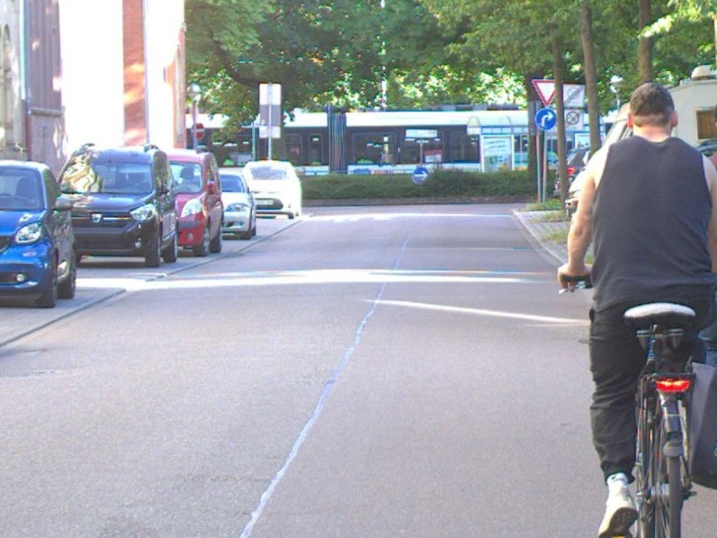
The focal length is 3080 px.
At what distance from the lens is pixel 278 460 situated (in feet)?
51.2

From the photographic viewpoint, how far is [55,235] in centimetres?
3250

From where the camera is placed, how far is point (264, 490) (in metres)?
14.2

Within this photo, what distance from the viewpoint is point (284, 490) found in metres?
14.1

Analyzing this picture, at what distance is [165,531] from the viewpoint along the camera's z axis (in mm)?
12596
